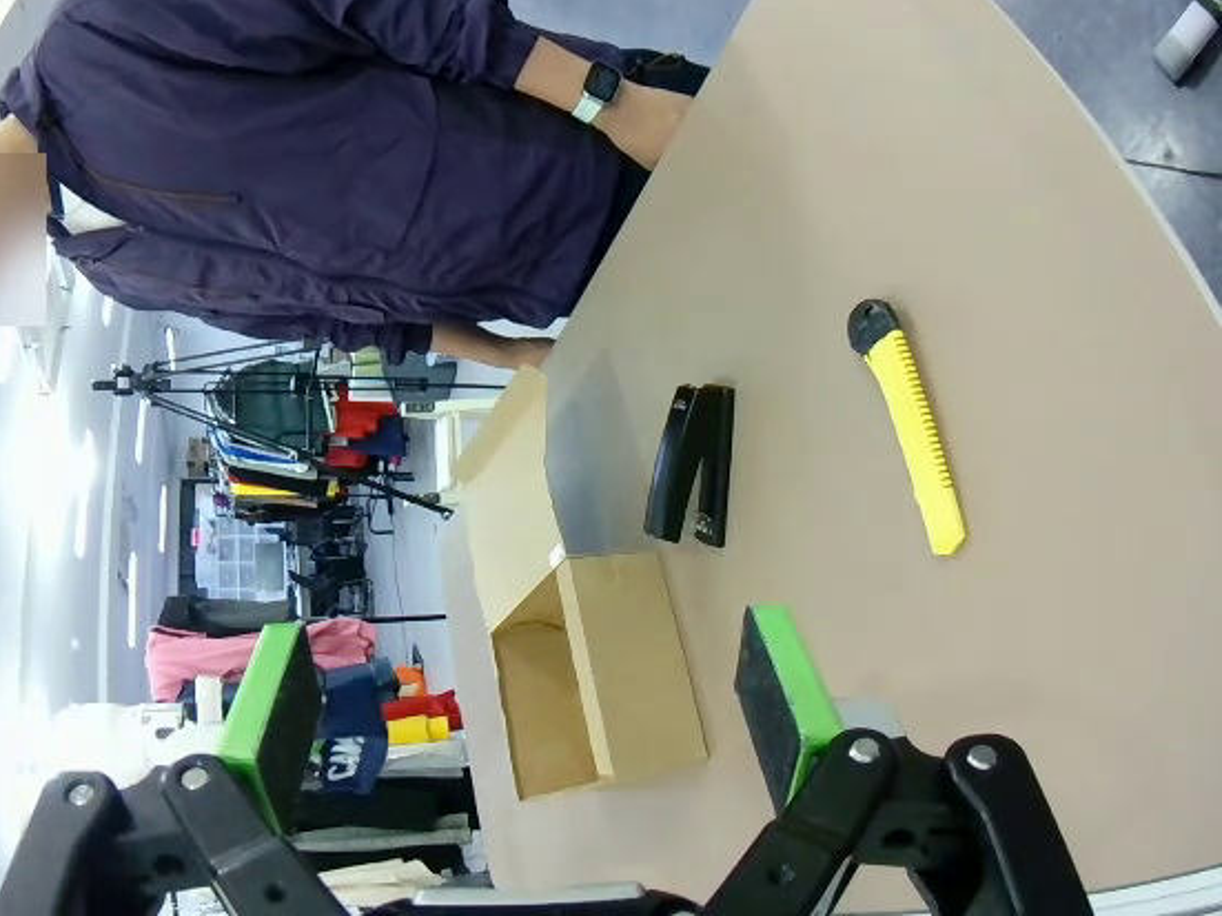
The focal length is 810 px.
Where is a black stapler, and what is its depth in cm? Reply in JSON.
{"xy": [697, 444], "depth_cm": 55.8}
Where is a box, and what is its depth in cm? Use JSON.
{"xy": [593, 677], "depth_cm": 58.7}
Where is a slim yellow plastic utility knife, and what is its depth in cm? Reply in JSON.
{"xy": [874, 329], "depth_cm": 41.2}
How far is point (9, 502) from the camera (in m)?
3.636
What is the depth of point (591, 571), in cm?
63.6
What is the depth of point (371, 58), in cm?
71.8
